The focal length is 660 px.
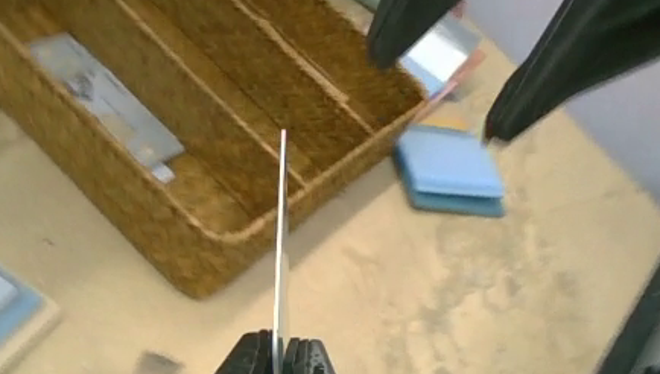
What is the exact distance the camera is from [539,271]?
0.564 meters

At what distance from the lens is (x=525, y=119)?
0.192 metres

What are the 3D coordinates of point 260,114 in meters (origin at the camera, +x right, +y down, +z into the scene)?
(-0.054, -0.055, 0.519)

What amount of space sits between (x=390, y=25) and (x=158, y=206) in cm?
20.2

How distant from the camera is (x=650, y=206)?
28.11 inches

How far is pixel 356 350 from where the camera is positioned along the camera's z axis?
0.431m

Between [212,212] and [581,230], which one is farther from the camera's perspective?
[581,230]

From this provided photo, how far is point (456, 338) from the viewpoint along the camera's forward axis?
0.476 metres

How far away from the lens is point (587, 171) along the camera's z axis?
0.697 meters

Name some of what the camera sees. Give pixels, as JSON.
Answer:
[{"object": "card", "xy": [282, 231]}]

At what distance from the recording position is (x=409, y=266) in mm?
498

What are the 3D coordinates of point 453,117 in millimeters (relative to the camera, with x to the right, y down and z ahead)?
(118, -65, 633)

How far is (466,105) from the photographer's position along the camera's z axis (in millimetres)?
659

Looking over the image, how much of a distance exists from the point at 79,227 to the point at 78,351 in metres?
0.082

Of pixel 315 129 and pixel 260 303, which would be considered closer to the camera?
pixel 260 303

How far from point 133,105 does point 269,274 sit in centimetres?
15.2

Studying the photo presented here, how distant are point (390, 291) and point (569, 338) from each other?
0.170 meters

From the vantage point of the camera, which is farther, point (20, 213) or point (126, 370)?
point (20, 213)
